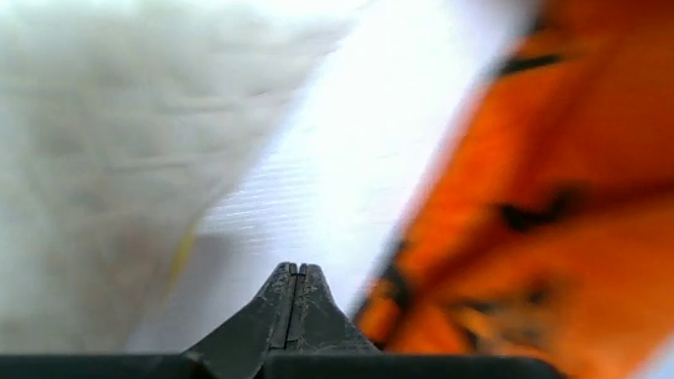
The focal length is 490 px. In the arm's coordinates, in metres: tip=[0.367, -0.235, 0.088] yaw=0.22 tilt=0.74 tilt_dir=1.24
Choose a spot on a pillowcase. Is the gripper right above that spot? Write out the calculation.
Pillowcase: pixel (576, 202)
Spot straight below the gripper: (236, 220)
Gap right in the image ≈ 0.133 m
Gap up in the image ≈ 0.007 m
Image right, in the arm's axes = (cos(yaw), sin(yaw)) = (cos(0.22), sin(0.22)) = (0.976, 0.218)
Image up, in the arm's axes = (-sin(yaw), cos(yaw)) = (-0.218, 0.976)
Move = gap right × image right + gap up × image up = 0.133 × (0.976, 0.218) + 0.007 × (-0.218, 0.976) = (0.128, 0.036) m
Goal = tip + move = (0.367, -0.235) + (0.128, 0.036) = (0.495, -0.199) m
Distance to move = √(0.128² + 0.036²) = 0.133 m
Lined up (within 0.02 m)? 0.133 ≥ 0.02, so no
